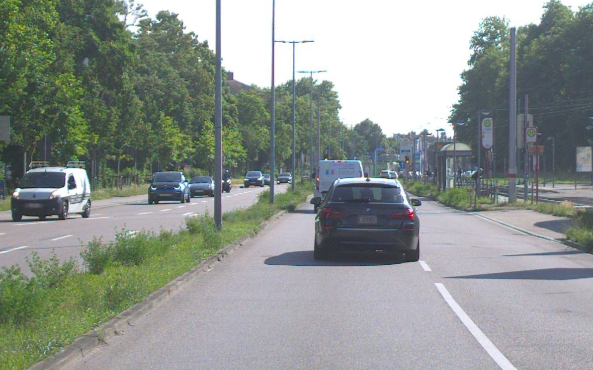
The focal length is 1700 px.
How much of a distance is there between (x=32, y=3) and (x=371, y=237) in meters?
49.4

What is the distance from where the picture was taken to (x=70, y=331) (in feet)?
47.7

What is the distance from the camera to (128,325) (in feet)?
53.0

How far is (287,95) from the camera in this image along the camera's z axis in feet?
221

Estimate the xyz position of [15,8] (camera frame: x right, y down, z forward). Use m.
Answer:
(-12.41, -7.77, 75.60)

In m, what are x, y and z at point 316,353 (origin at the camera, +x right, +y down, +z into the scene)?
(0.17, 1.43, 14.59)

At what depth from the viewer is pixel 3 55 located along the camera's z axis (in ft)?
214

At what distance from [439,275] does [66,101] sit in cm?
5174

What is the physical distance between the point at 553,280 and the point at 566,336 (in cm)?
855

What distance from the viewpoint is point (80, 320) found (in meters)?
15.4

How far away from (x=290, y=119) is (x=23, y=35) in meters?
15.4

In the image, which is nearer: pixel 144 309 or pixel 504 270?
pixel 144 309

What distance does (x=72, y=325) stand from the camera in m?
15.1

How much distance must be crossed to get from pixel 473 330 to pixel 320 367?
12.6 ft

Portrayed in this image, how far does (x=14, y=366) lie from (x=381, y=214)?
16.9 m

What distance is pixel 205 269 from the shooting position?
24.9 metres

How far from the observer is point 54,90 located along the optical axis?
76284mm

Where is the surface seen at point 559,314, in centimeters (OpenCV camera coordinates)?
(297, 145, 1913)

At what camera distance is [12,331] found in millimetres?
14778
